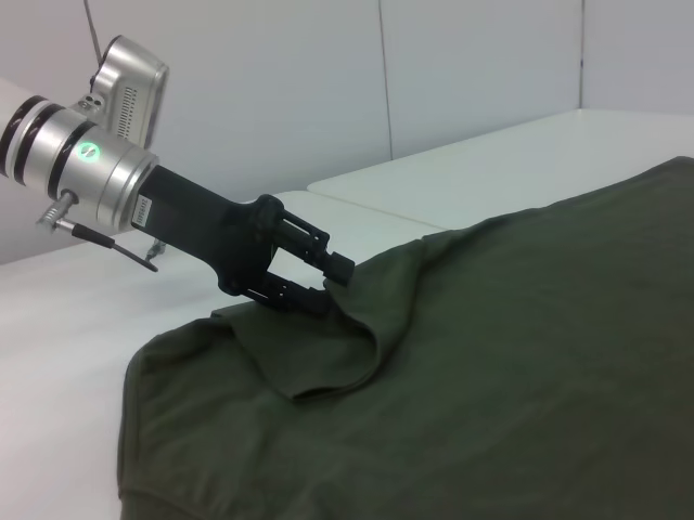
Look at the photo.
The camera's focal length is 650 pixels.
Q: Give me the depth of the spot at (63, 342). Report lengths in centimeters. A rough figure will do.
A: The depth is 51 centimeters.
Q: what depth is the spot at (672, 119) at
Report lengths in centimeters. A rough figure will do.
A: Somewhere near 102 centimeters.
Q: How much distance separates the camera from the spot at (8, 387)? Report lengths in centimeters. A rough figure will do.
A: Somewhere near 45 centimeters.
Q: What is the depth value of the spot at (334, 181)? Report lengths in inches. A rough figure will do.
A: Somewhere near 36 inches.
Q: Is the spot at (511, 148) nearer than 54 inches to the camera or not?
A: Yes.
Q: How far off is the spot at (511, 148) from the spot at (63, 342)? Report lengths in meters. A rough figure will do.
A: ~0.69 meters
